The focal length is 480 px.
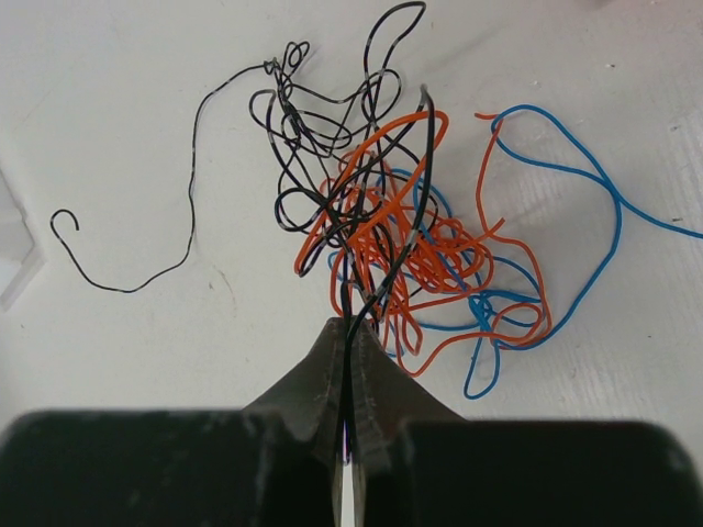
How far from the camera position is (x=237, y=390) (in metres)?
0.355

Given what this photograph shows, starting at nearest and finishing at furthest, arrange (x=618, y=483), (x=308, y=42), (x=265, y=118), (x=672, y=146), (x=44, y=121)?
1. (x=618, y=483)
2. (x=672, y=146)
3. (x=308, y=42)
4. (x=265, y=118)
5. (x=44, y=121)

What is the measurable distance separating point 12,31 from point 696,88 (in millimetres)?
525

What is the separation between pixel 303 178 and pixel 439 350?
0.433 ft

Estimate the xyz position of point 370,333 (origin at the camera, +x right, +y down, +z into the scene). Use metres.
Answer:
(0.005, 0.018, 0.123)

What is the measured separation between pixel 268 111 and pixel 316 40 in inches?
2.05

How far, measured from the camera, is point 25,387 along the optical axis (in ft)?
1.732

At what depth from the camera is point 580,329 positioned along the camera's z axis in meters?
0.230

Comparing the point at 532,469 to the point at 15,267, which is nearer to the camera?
the point at 532,469

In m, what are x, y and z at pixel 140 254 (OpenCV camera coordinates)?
(-0.174, -0.008, 0.386)

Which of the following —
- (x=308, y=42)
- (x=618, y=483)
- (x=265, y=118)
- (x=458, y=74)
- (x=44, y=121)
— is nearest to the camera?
(x=618, y=483)

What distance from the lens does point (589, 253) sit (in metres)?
0.222

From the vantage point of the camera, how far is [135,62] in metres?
0.351

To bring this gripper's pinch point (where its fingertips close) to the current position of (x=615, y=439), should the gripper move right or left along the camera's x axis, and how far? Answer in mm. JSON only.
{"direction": "right", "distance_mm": 20}

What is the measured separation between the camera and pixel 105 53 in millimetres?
367

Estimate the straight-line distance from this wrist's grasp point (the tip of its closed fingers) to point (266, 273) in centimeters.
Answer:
18.2

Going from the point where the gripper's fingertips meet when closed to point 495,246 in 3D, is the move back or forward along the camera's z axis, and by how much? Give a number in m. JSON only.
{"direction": "forward", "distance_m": 0.093}

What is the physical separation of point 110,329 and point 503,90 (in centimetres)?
37.9

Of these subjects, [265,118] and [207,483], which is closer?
[207,483]

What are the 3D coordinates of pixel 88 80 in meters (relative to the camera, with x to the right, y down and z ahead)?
(-0.215, -0.149, 0.383)

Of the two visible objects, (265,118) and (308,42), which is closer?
(308,42)

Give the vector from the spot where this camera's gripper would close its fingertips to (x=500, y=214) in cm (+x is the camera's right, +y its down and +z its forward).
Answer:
(7.7, -4.2, 9.0)

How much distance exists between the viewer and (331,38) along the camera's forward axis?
0.268 m

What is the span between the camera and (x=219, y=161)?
32.6 cm

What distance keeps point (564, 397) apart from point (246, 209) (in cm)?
22.4

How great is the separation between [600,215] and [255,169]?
0.206 meters

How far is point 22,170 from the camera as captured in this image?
45.8 cm
